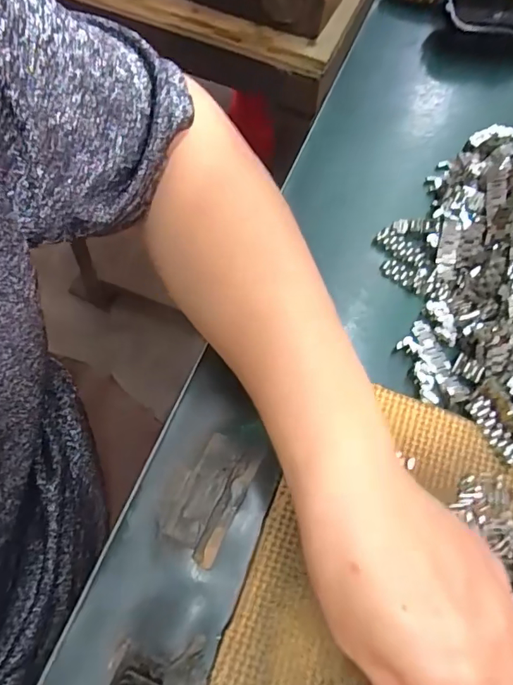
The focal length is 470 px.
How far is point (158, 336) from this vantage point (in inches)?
42.54

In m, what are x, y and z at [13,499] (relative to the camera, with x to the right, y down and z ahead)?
(-0.120, 0.078, 0.229)

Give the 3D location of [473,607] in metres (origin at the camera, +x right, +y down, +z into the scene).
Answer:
(0.079, 0.097, 0.173)

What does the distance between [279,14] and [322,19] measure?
0.124 ft

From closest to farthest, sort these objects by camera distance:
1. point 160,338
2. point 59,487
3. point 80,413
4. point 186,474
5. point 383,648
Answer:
point 383,648 → point 186,474 → point 59,487 → point 80,413 → point 160,338

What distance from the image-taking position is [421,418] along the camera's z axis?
0.286 m

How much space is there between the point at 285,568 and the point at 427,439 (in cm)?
11.2

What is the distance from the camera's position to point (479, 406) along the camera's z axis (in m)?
0.288

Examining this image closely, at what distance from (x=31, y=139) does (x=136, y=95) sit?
5.8 cm

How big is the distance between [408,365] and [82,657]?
24.9 centimetres

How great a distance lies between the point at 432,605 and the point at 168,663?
14.1 cm

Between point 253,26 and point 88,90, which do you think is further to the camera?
point 253,26

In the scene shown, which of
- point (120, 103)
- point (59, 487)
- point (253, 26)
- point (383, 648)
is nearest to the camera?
point (383, 648)

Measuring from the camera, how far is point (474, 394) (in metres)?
0.289

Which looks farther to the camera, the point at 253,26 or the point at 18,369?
the point at 253,26

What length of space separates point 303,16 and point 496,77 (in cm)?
17.6

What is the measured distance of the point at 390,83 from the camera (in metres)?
0.394

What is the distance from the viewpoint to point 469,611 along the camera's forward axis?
172 mm

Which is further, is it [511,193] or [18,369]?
[511,193]

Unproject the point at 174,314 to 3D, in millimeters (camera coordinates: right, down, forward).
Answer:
(-189, -65, 1069)

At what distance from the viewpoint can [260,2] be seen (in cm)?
41.9

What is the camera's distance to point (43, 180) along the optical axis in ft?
0.614

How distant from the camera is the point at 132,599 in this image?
24.8cm
